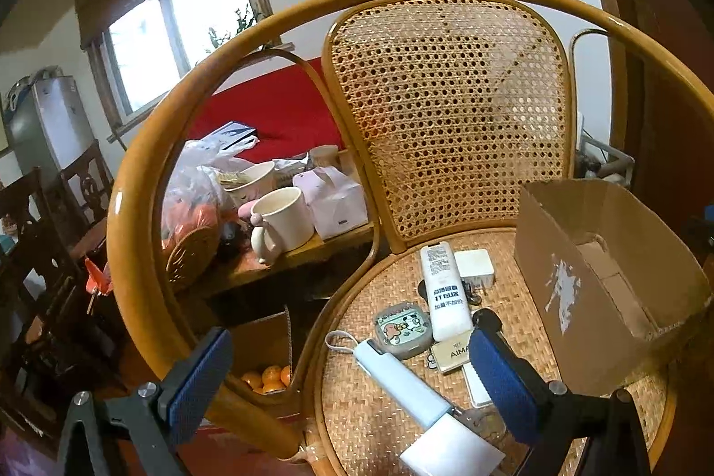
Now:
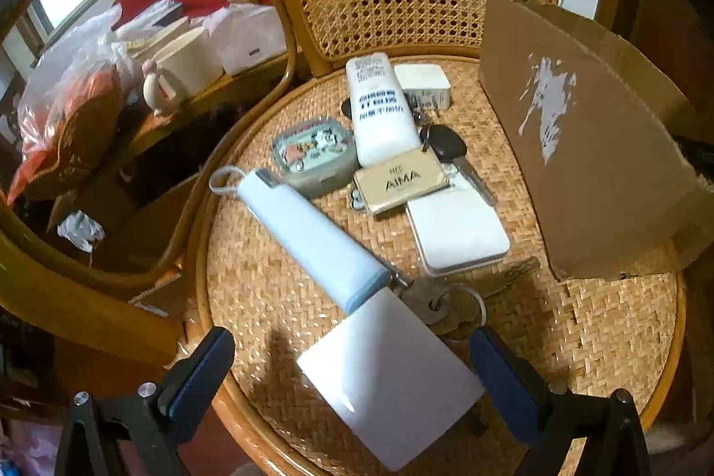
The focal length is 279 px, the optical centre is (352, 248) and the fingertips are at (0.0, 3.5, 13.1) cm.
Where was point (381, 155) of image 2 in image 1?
[448, 334]
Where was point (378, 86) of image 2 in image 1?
[445, 281]
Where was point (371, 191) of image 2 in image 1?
[441, 358]
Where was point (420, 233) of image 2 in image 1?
[470, 383]
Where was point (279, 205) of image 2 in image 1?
[385, 366]
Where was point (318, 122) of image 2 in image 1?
[406, 307]
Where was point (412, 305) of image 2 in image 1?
[464, 423]
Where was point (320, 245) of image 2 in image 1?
[413, 391]
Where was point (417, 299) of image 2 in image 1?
[467, 420]
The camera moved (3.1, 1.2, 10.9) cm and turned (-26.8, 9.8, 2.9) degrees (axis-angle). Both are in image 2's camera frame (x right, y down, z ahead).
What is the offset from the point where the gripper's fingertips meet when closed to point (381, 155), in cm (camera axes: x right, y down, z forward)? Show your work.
Same point in image 1: (448, 334)
Lens distortion: too large to triangulate
Depth: about 16.6 cm
Right of the camera: about 1.8 cm
Down from the camera: about -5.8 cm
Offset = (right, down, depth) - fingertips = (1.8, -5.8, 16.6) - (0.0, 3.5, 13.1) = (1.8, -9.3, 3.5) cm
Is that point where the fingertips would close? no
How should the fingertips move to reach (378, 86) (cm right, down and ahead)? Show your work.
Same point in image 1: (445, 281)
Lens distortion: too large to triangulate
Depth: about 18.1 cm
Right of the camera: about 1.9 cm
Down from the camera: about -12.0 cm
Offset = (right, down, depth) - fingertips = (1.9, -12.0, 18.1) - (0.0, 3.5, 13.1) = (1.9, -15.5, 5.0) cm
Is that point where the fingertips would close? no
